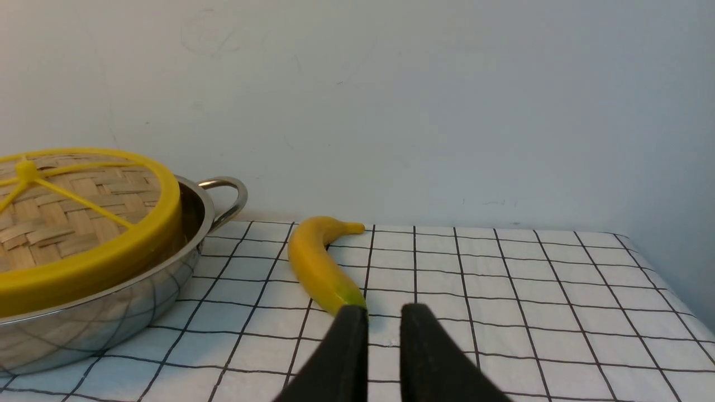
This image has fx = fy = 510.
Q: depth check: point [60, 163] vs point [692, 190], which is farther
Tell me briefly.
A: I think point [692, 190].
Q: Of point [66, 156] and point [445, 362], which sits deeper in the scene? Tell me briefly.
A: That's point [66, 156].
Q: What's the distance from my viewpoint to point [622, 144]? A rough figure will do. Tell me briefly.
A: Roughly 22 in.
Q: Point [241, 316] is how far from the camera? A rough figure will do. Tell me briefly.
A: About 17 in from the camera.
Q: Please tell me the depth of point [483, 47] as seen from the camera. A rough figure will do. Tell me briefly.
A: Roughly 21 in.
